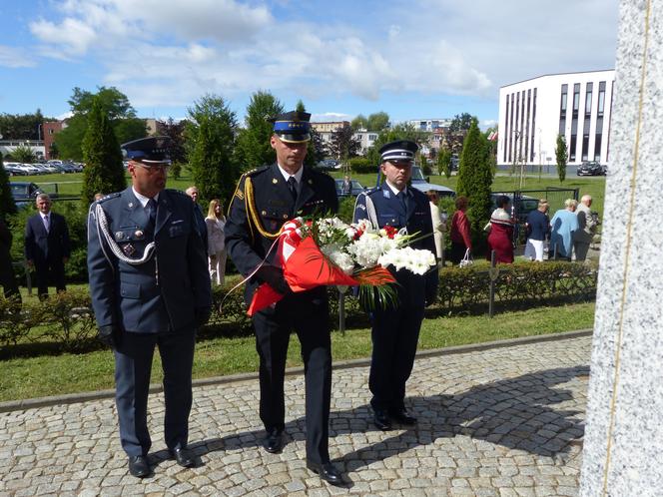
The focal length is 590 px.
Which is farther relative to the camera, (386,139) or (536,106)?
(536,106)

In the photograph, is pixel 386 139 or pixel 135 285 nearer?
pixel 135 285

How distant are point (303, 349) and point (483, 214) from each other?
44.3ft

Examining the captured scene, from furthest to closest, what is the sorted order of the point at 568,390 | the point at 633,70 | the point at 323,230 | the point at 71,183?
the point at 71,183
the point at 568,390
the point at 323,230
the point at 633,70

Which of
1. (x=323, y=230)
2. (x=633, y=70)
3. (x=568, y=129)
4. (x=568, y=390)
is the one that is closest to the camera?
(x=633, y=70)

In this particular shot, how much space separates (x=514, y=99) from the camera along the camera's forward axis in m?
78.2

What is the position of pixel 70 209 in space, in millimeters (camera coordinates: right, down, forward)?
(-5742, -867, 12969)

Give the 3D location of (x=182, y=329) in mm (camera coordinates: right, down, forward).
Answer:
(-1037, 565, 4098)

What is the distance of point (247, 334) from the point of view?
24.5 feet

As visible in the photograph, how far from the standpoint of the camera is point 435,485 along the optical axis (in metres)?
3.85

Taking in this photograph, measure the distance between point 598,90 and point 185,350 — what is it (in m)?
70.7

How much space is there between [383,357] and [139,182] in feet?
7.46

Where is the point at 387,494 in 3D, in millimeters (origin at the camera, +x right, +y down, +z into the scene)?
(357, 1559, 3736)

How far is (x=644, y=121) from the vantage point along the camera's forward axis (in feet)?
6.13

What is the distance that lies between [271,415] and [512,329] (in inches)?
171

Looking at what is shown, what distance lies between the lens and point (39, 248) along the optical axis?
9.30 metres

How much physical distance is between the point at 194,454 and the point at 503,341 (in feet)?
13.5

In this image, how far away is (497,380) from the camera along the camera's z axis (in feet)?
19.0

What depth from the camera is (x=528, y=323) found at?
8.04m

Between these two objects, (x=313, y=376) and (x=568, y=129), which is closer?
(x=313, y=376)

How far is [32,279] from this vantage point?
457 inches

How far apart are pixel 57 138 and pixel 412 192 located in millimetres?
79839

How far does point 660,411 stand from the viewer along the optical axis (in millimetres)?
1869
